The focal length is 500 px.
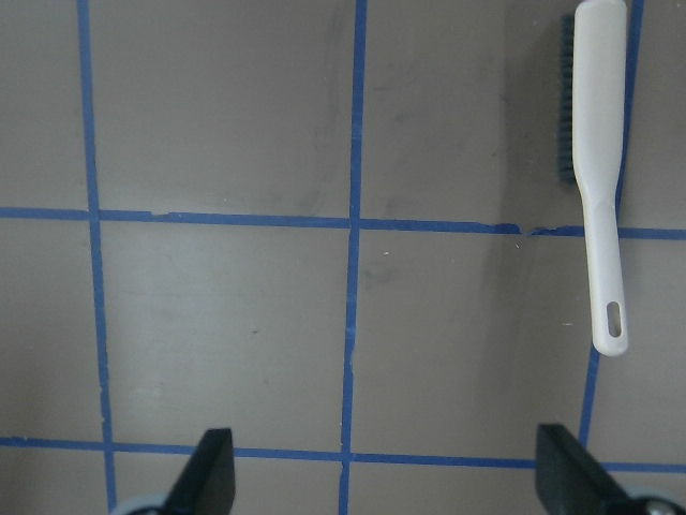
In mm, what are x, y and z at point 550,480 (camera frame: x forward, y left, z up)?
(136, -55, -62)

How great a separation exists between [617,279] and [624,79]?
159 millimetres

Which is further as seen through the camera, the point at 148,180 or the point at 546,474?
the point at 148,180

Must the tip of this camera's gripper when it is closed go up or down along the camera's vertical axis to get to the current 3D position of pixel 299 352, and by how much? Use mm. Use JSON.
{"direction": "down", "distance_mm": 37}

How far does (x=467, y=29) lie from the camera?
0.431 meters

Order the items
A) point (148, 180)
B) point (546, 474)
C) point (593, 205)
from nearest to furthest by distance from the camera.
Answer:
1. point (546, 474)
2. point (593, 205)
3. point (148, 180)

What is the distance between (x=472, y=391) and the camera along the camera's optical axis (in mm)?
493

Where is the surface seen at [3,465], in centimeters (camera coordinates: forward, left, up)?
(52.2, 36.8, -22.4)

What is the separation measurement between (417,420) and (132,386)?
0.953 feet

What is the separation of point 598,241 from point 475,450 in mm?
246

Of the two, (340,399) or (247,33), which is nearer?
(247,33)

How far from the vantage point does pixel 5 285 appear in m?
0.484

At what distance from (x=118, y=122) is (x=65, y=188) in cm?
8.1

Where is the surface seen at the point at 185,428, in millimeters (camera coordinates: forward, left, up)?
(508, 168, -179)

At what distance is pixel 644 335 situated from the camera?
0.479 meters

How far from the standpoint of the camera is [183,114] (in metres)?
0.449

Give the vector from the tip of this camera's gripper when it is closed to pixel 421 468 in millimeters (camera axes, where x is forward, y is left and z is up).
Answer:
(350, -64, -160)

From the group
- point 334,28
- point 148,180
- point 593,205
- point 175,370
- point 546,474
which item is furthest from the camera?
point 175,370

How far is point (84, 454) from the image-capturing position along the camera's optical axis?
0.517 metres

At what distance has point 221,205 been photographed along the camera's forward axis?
46.5 centimetres

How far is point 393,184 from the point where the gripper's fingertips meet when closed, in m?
0.324

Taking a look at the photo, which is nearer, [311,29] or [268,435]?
[311,29]

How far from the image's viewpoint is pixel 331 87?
0.442 metres

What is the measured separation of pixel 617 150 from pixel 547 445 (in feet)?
1.089

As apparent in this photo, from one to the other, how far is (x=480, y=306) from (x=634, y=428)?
0.204 metres

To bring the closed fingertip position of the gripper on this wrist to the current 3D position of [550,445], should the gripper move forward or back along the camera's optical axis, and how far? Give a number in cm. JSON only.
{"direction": "back", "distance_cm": 2.4}

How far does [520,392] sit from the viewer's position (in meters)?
0.492
